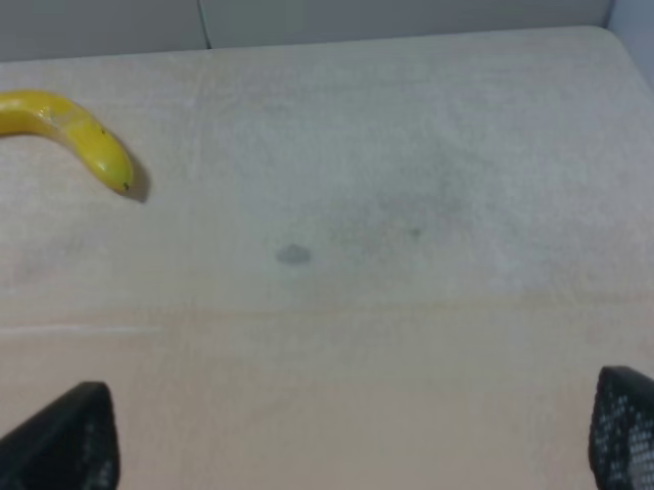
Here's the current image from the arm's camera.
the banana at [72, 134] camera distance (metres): 0.508
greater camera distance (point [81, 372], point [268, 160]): point [268, 160]
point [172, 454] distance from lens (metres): 0.363
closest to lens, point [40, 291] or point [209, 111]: point [40, 291]
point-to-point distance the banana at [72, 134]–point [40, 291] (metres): 0.138
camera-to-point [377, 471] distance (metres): 0.350
